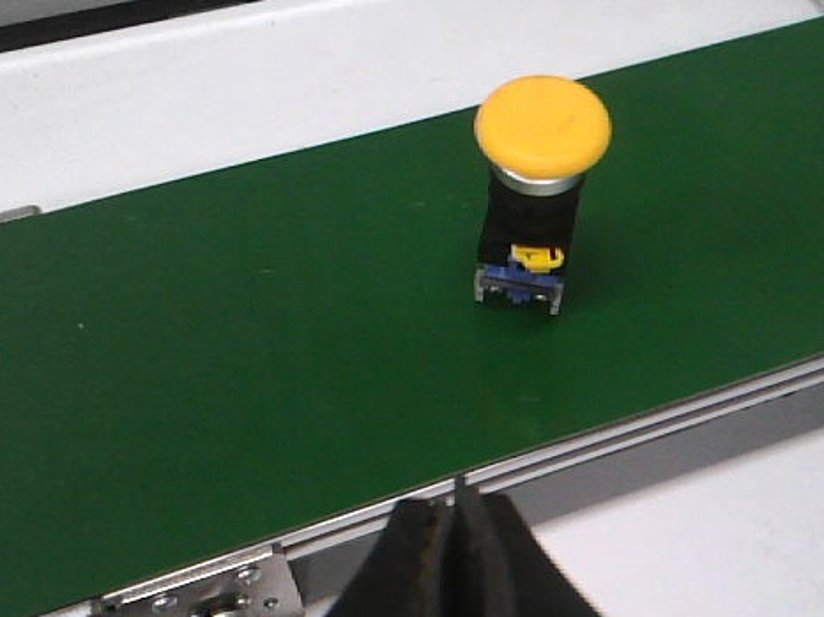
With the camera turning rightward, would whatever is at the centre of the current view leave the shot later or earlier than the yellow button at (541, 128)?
earlier
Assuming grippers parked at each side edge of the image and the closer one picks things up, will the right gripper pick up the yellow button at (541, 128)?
yes
